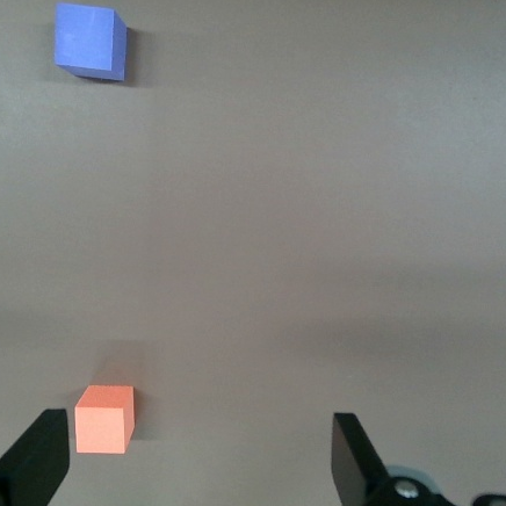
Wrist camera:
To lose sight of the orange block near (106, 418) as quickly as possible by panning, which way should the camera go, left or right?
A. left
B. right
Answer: B
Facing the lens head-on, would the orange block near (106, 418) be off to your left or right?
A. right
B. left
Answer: A
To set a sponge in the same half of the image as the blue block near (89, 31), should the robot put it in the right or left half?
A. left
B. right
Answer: A
